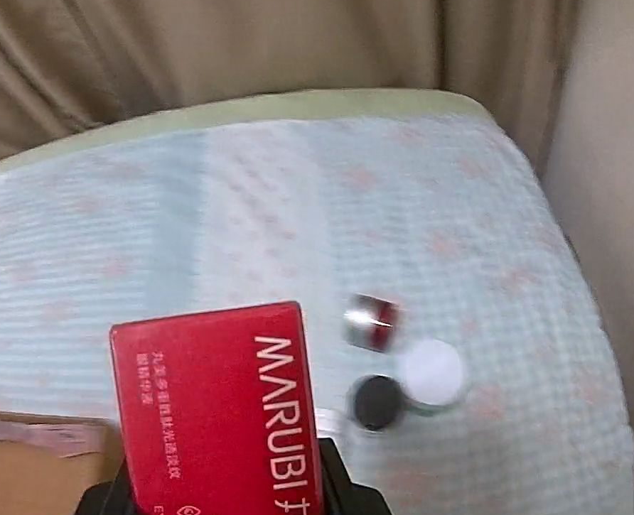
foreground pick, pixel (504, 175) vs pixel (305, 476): Pixel (305, 476)
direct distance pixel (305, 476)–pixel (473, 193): 585 millimeters
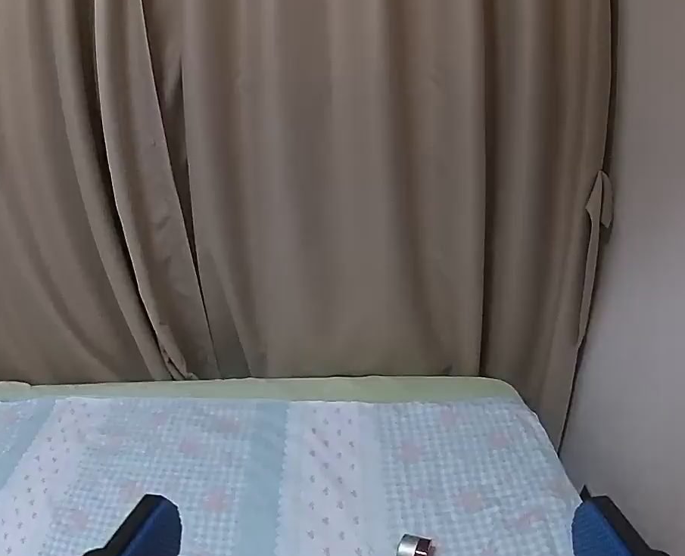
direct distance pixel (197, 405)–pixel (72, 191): 569 millimeters
